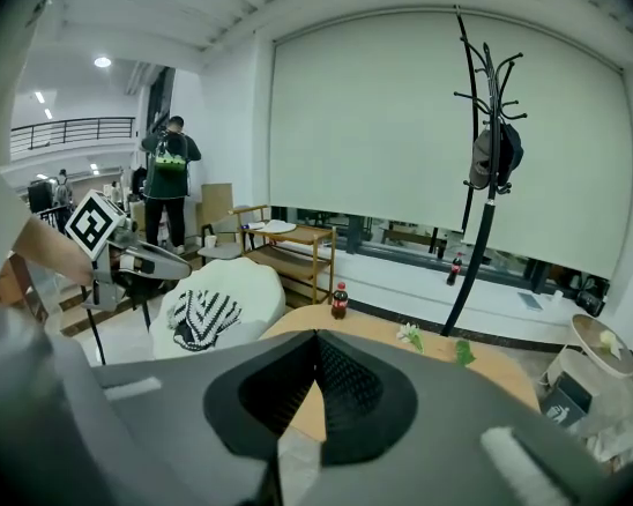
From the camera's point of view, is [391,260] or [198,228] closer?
[391,260]

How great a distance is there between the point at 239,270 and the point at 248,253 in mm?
217

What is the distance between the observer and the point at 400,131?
3.201ft

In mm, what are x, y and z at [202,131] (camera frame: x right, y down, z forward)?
(-1415, -1485, 1656)

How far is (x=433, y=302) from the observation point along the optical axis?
1.057 m

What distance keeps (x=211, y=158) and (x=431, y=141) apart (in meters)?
2.157

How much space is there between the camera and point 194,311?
32.24 inches

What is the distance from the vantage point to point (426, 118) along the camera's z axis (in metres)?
0.859

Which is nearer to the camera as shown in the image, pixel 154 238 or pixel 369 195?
pixel 369 195

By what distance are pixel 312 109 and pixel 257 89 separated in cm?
59.7

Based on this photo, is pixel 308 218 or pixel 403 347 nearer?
pixel 403 347

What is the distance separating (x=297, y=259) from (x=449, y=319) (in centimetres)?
104.8

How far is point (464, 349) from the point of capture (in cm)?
46.5

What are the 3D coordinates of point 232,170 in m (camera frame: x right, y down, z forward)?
(-0.855, -0.832, 1.577)

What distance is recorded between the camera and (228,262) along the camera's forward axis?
4.011 feet

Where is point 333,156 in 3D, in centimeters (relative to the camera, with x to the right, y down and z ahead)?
(13.2, -76.0, 126.5)

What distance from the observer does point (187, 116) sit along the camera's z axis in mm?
1742

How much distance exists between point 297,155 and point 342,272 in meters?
1.074

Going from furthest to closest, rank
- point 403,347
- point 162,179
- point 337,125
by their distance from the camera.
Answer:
1. point 162,179
2. point 337,125
3. point 403,347

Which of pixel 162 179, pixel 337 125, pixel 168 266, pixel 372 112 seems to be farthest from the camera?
pixel 162 179

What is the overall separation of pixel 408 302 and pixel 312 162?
1.330 meters

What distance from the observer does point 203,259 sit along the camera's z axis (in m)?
1.436

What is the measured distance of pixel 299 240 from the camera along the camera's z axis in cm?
94.8
